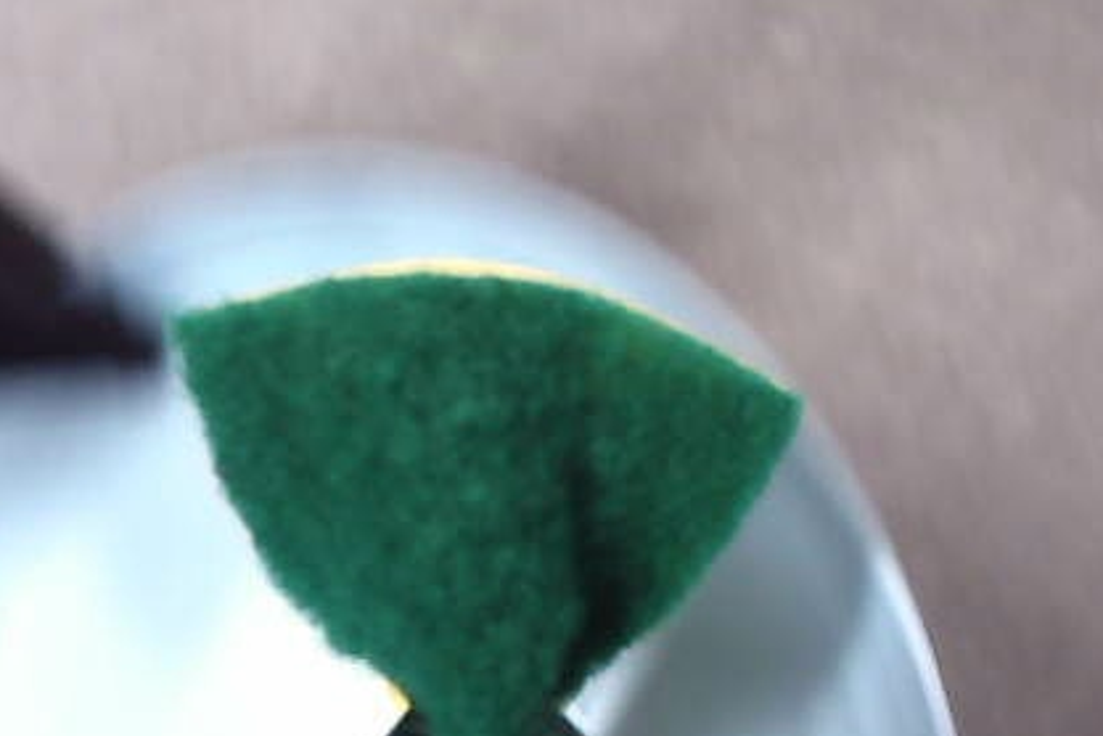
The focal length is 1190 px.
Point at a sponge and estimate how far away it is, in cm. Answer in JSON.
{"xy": [485, 467], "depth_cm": 11.0}
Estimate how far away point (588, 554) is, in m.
0.114
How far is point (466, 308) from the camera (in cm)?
11.4
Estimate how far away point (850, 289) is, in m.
0.367
